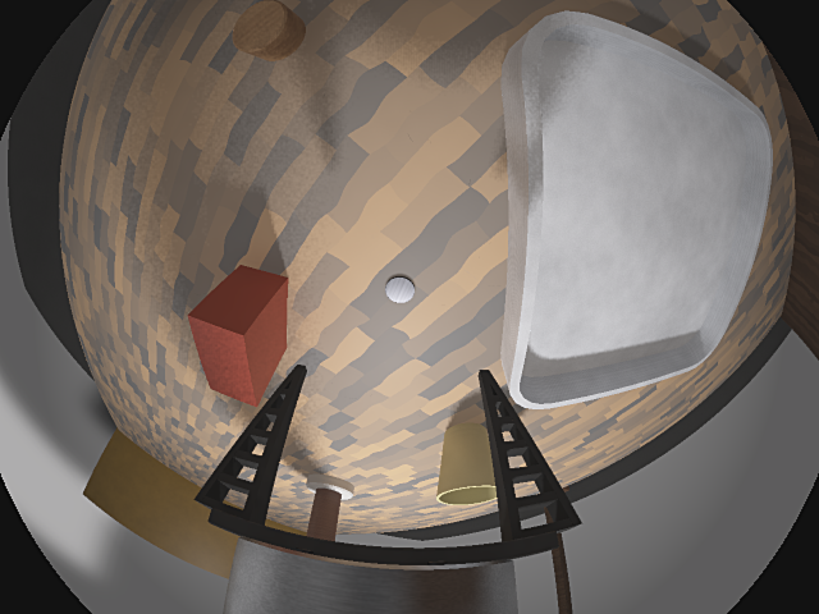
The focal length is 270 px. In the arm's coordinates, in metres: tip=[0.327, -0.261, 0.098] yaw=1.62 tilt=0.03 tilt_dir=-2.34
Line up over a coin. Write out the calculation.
Coin: pixel (399, 289)
Where the gripper would land: (401, 285)
Gap right in the picture ≈ 0.000 m
Gap up in the picture ≈ -0.003 m
Picture right, in the arm's axes = (cos(yaw), sin(yaw)) = (cos(1.62), sin(1.62)) = (-0.049, 0.999)
Picture up, in the arm's axes = (-sin(yaw), cos(yaw)) = (-0.999, -0.049)
Move = gap right * picture right + gap up * picture up = 0.000 * (-0.049, 0.999) + (-0.003) * (-0.999, -0.049) = (0.003, 0.000) m
Goal = tip + move = (0.327, -0.261) + (0.003, 0.000) = (0.330, -0.261) m
Length of the move = sqrt(0.003^2 + 0.000^2) = 0.003 m
Lined up before the move (within 0.02 m)? 0.003 < 0.02, so yes
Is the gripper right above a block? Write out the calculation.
Block: pixel (242, 333)
Where the gripper would land: (401, 285)
Gap right in the picture ≈ -0.085 m
Gap up in the picture ≈ 0.005 m, ignoring height (the point only appears below the landing spot because of the viewpoint)
Picture right, in the arm's axes = (cos(yaw), sin(yaw)) = (cos(1.62), sin(1.62)) = (-0.049, 0.999)
Picture up, in the arm's axes = (-sin(yaw), cos(yaw)) = (-0.999, -0.049)
Move = gap right * picture right + gap up * picture up = -0.085 * (-0.049, 0.999) + 0.005 * (-0.999, -0.049) = (-0.001, -0.085) m
Goal = tip + move = (0.327, -0.261) + (-0.001, -0.085) = (0.326, -0.346) m
Length of the move = sqrt((-0.001)^2 + (-0.085)^2) = 0.085 m
Lined up (within 0.02 m)? 0.085 >= 0.02, so no
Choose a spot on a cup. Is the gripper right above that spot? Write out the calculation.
Cup: pixel (466, 467)
Where the gripper would land: (401, 285)
Gap right in the picture ≈ 0.064 m
Gap up in the picture ≈ -0.165 m
Picture right, in the arm's axes = (cos(yaw), sin(yaw)) = (cos(1.62), sin(1.62)) = (-0.049, 0.999)
Picture up, in the arm's axes = (-sin(yaw), cos(yaw)) = (-0.999, -0.049)
Move = gap right * picture right + gap up * picture up = 0.064 * (-0.049, 0.999) + (-0.165) * (-0.999, -0.049) = (0.162, 0.072) m
Goal = tip + move = (0.327, -0.261) + (0.162, 0.072) = (0.489, -0.189) m
Length of the move = sqrt(0.162^2 + 0.072^2) = 0.177 m
Lined up (within 0.02 m)? 0.177 >= 0.02, so no
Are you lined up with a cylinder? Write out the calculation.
Cylinder: pixel (273, 37)
Where the gripper would land: (401, 285)
Gap right in the picture ≈ -0.061 m
Gap up in the picture ≈ 0.160 m
Picture right, in the arm's axes = (cos(yaw), sin(yaw)) = (cos(1.62), sin(1.62)) = (-0.049, 0.999)
Picture up, in the arm's axes = (-sin(yaw), cos(yaw)) = (-0.999, -0.049)
Move = gap right * picture right + gap up * picture up = -0.061 * (-0.049, 0.999) + 0.160 * (-0.999, -0.049) = (-0.157, -0.069) m
Goal = tip + move = (0.327, -0.261) + (-0.157, -0.069) = (0.170, -0.330) m
Length of the move = sqrt((-0.157)^2 + (-0.069)^2) = 0.171 m
Lined up (within 0.02 m)? 0.171 >= 0.02, so no
